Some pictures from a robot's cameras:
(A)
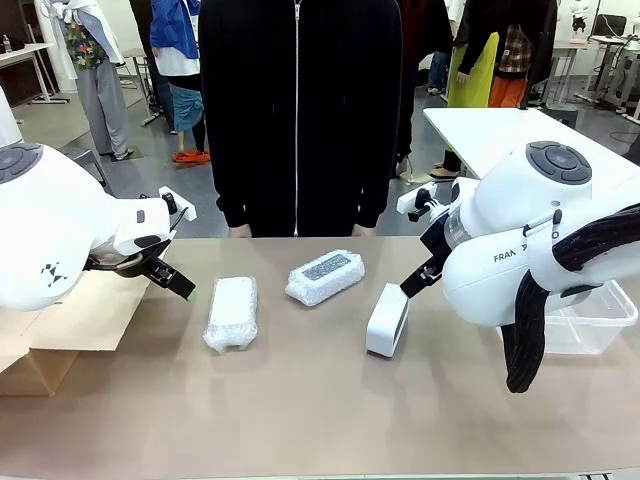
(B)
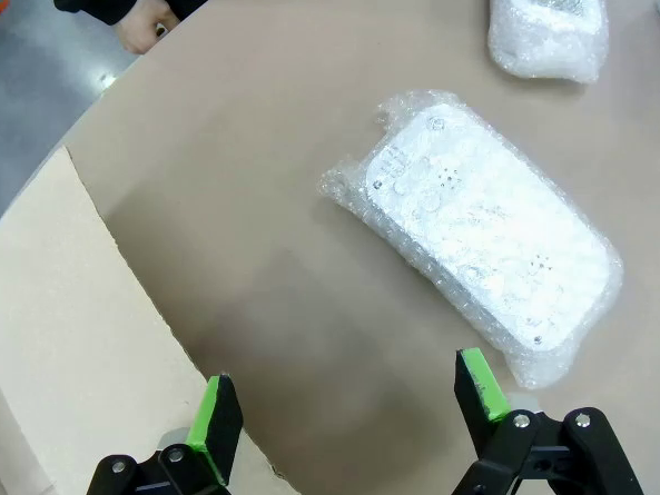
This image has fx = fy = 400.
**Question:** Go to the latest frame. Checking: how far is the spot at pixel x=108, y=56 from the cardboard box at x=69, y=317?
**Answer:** About 179.2 cm

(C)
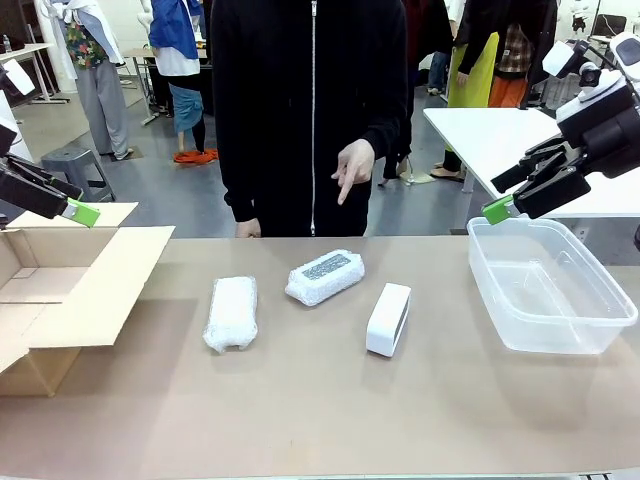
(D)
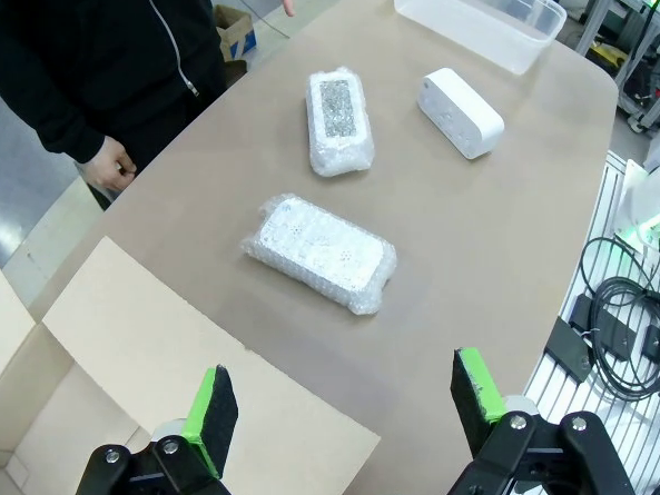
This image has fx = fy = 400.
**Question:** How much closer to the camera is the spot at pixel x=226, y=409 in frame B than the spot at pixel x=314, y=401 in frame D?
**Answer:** 20.3 cm

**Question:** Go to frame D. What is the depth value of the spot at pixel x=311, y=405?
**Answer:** About 32.4 cm

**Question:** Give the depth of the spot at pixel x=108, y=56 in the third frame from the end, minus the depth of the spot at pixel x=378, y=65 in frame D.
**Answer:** 81.1 cm

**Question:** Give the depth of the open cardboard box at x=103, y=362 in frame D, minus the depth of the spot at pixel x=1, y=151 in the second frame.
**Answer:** -115.1 cm

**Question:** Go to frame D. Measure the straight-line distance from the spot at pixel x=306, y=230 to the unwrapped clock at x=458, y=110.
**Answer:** About 27.3 cm

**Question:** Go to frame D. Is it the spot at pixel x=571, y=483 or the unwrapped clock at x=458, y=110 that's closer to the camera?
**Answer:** The spot at pixel x=571, y=483

